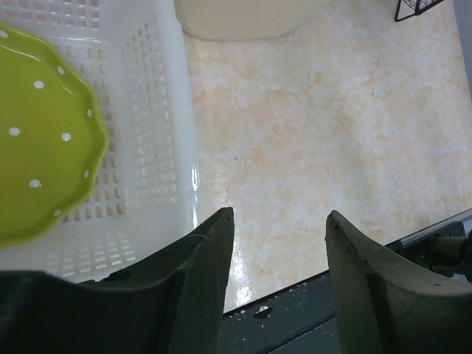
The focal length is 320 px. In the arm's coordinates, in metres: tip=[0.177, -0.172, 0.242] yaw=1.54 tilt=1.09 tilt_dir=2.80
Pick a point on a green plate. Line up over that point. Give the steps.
Green plate: pixel (32, 128)
Where the gripper would land: (168, 219)
Gap right in the image ≈ -0.126 m
Gap up in the image ≈ 0.077 m
Image right, in the arm's axes = (cos(yaw), sin(yaw)) = (cos(1.54), sin(1.54)) = (0.031, 1.000)
Image up, in the arm's axes = (-sin(yaw), cos(yaw)) = (-1.000, 0.031)
Move = gap right × image right + gap up × image up = -0.126 × (0.031, 1.000) + 0.077 × (-1.000, 0.031) = (-0.081, -0.124) m
Target = tip + move = (0.177, -0.172) + (-0.081, -0.124) = (0.096, -0.296) m
Length of the move = √((-0.081)² + (-0.124)²) = 0.148 m
Lined up already (within 0.02 m)? 0.148 ≥ 0.02, so no
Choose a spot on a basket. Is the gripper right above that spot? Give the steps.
Basket: pixel (116, 37)
Where the gripper would land: (168, 219)
Gap right in the image ≈ -0.067 m
Gap up in the image ≈ 0.179 m
Image right, in the arm's axes = (cos(yaw), sin(yaw)) = (cos(1.54), sin(1.54)) = (0.031, 1.000)
Image up, in the arm's axes = (-sin(yaw), cos(yaw)) = (-1.000, 0.031)
Move = gap right × image right + gap up × image up = -0.067 × (0.031, 1.000) + 0.179 × (-1.000, 0.031) = (-0.181, -0.061) m
Target = tip + move = (0.177, -0.172) + (-0.181, -0.061) = (-0.004, -0.233) m
Length of the move = √((-0.181)² + (-0.061)²) = 0.191 m
Lined up (within 0.02 m)? 0.191 ≥ 0.02, so no
